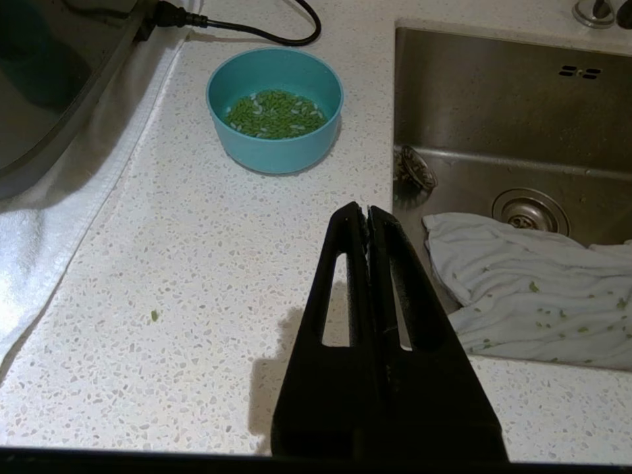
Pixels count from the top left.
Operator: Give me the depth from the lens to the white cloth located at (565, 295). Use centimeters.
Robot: 51.7 centimeters
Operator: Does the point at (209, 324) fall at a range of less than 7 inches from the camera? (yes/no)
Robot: no
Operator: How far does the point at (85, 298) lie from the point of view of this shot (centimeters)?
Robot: 28.9 centimeters
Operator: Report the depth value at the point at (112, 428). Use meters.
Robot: 0.247 meters
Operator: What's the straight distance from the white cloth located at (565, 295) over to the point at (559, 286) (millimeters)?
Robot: 14 millimeters
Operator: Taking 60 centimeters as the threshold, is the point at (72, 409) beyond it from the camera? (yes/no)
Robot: no
